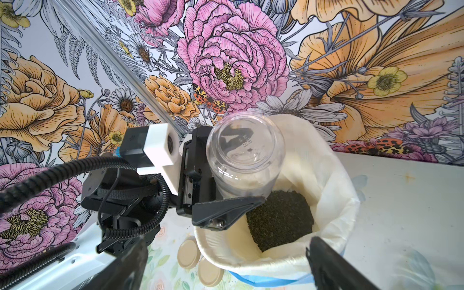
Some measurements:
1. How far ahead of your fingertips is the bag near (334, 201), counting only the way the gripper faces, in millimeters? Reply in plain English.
The gripper's remaining advance to be level with the bag near (334, 201) is 121 millimeters.
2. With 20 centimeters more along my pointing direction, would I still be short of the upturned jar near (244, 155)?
no
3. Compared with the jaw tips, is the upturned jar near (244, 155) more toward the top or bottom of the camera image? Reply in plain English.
The upturned jar near (244, 155) is closer to the top edge than the jaw tips.
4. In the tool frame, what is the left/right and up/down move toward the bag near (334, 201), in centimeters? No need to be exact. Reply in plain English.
The in-plane displacement from the gripper axis to the bag near (334, 201) amounts to 15 centimeters right and 8 centimeters down.
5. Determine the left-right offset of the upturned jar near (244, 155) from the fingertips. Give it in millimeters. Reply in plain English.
To be in line with the upturned jar near (244, 155), the fingertips should slide 16 millimeters right.
